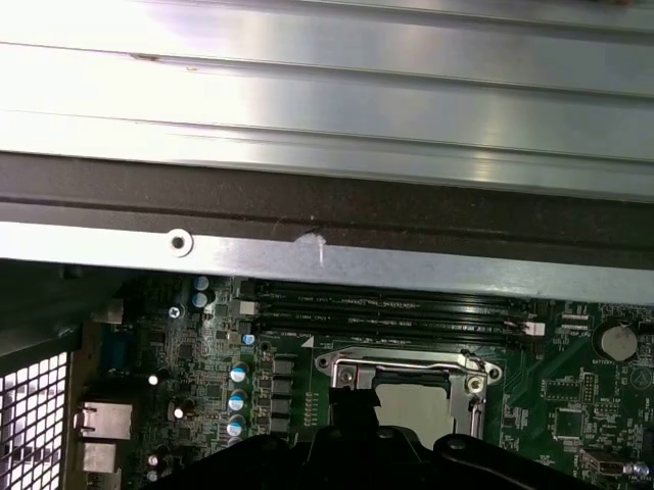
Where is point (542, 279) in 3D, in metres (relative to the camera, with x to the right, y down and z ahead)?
(0.039, 0.005, 0.072)

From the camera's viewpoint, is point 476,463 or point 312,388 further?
point 312,388

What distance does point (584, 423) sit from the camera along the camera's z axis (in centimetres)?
22.4

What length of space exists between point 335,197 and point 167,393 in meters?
0.193

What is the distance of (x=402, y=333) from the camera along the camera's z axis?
0.720 feet

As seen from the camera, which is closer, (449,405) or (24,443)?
(24,443)

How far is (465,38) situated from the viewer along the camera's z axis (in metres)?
0.245

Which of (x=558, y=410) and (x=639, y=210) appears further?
(x=558, y=410)

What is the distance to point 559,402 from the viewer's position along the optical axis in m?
0.223

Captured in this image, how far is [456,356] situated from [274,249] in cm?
17.8

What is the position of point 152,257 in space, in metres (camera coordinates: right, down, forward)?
(-0.031, 0.001, 0.071)

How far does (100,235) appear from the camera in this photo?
7.0 centimetres

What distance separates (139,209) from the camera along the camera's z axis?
0.069 meters

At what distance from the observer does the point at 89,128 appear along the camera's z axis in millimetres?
243

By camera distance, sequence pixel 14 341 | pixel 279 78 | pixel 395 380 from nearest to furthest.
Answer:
pixel 14 341 < pixel 395 380 < pixel 279 78

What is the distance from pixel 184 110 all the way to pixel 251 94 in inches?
1.66

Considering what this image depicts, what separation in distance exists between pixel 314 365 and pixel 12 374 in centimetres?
13.2

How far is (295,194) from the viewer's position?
69 millimetres

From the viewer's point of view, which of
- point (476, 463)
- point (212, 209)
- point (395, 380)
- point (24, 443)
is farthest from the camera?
point (395, 380)

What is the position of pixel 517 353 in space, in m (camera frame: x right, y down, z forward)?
(0.106, 0.058, 0.223)

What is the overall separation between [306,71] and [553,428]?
251mm

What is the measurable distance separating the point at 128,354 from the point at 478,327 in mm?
189

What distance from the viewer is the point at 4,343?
0.400 feet
